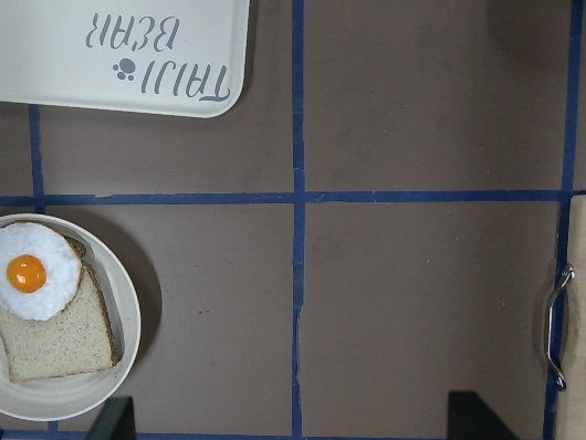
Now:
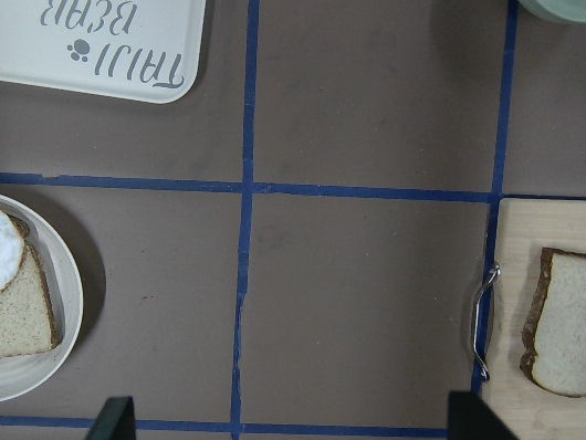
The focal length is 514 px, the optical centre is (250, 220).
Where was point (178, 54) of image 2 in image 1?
[223, 66]
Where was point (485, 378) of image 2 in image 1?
[562, 387]
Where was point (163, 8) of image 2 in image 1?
[205, 20]
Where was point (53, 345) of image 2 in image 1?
[114, 362]
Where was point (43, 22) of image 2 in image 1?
[89, 44]
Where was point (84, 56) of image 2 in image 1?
[130, 75]
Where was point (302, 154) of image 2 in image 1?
[355, 160]
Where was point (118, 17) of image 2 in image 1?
[162, 33]
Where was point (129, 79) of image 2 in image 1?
[176, 94]
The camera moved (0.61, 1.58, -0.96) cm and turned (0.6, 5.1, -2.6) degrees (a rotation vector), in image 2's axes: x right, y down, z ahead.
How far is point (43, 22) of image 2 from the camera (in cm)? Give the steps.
Same point in image 1: (89, 44)
Lens distortion: small
Without the rotation = (89, 44) rotated by (-0.6, -5.1, 2.6) degrees = (46, 36)
Parallax in y = 36 - 22 = 14 px
Pixels from centre = 36 - 220 = -184 px
Depth = (focal length * move down - pixels from centre * move ahead) / parallax = (514 * 1.58 - (-184) * (-0.96)) / 14 = (812.12 - 176.64) / 14 = 635.48 / 14 = 45.4 cm
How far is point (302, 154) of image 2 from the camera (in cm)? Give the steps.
Same point in image 1: (355, 160)
Lens distortion: small
Without the rotation = (355, 160) rotated by (-0.6, -5.1, 2.6) degrees = (310, 170)
Parallax in y = 170 - 154 = 16 px
Pixels from centre = 170 - 220 = -50 px
Depth = (focal length * move down - pixels from centre * move ahead) / parallax = (514 * 1.58 - (-50) * (-0.96)) / 16 = (812.12 - 48) / 16 = 764.12 / 16 = 47.8 cm
